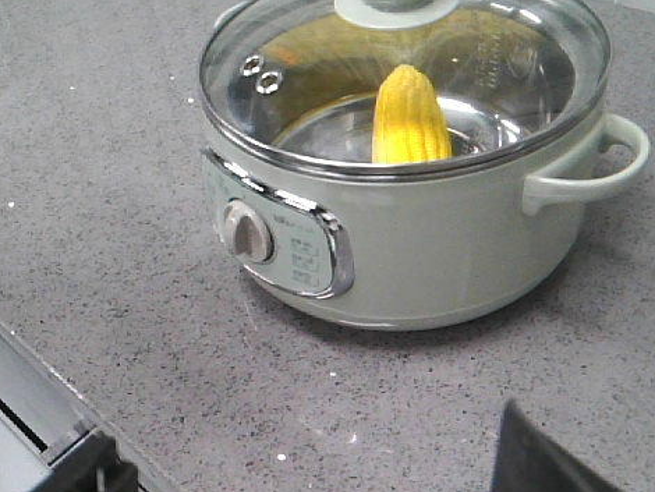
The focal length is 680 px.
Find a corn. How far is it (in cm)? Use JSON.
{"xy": [410, 134], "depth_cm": 42.1}
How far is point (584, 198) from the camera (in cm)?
33.7
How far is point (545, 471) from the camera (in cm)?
9.4
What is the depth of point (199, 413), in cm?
41.4
